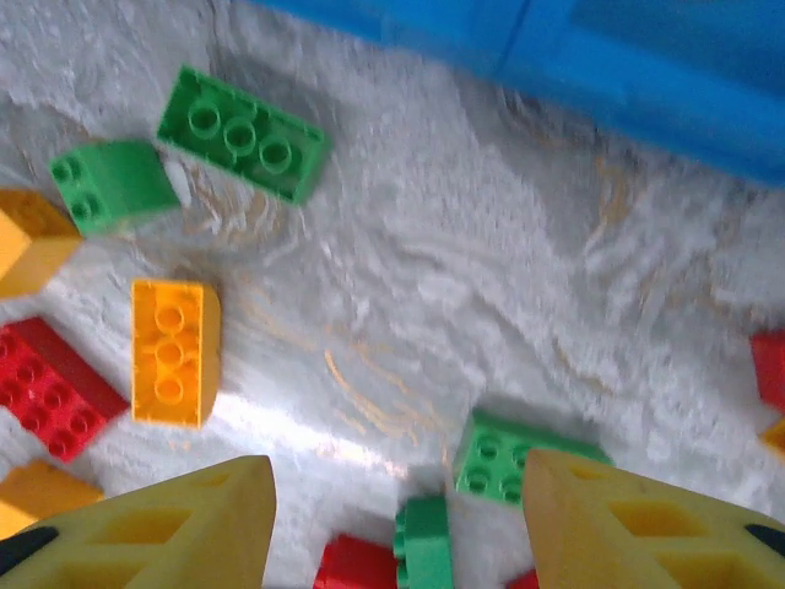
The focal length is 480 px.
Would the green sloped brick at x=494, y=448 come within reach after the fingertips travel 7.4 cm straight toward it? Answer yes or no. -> no
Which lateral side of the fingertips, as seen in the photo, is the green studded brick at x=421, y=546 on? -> right
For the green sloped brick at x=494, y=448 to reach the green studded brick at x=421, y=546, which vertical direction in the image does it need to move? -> down
